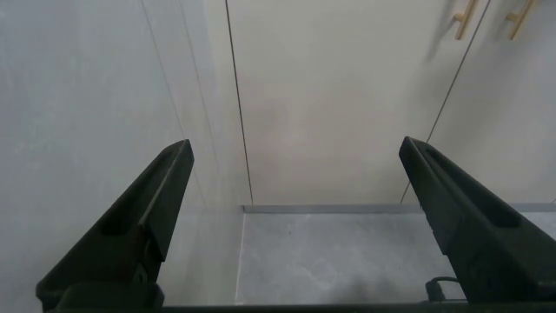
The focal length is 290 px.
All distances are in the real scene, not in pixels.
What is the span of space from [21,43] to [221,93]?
40.6 centimetres

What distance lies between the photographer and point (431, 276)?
0.740 meters

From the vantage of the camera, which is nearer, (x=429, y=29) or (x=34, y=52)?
(x=34, y=52)

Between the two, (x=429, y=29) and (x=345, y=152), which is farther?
(x=345, y=152)

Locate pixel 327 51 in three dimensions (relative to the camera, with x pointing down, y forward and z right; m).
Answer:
(-0.178, 0.467, 0.082)

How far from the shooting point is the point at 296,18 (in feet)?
1.424

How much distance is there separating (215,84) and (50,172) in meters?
0.379

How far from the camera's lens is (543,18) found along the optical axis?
0.434 metres

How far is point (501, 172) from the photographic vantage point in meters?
0.667

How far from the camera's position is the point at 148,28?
0.788 feet

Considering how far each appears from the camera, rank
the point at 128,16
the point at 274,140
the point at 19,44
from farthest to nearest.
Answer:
the point at 274,140, the point at 128,16, the point at 19,44

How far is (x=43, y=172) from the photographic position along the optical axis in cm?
14.1

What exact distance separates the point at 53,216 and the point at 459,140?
67.9cm

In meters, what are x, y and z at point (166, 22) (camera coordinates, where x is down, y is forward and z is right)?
(-0.135, 0.277, -0.110)

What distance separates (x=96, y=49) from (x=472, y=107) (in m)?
0.610

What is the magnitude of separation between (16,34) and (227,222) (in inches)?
20.05

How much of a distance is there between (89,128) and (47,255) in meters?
0.074

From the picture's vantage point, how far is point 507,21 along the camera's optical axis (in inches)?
17.14

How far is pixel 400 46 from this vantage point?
1.499 feet

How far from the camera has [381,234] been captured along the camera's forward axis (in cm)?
81.2

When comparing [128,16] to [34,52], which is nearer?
[34,52]

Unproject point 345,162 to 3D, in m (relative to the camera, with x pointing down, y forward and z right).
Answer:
(0.005, 0.654, 0.154)

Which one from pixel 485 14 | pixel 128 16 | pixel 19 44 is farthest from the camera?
pixel 485 14
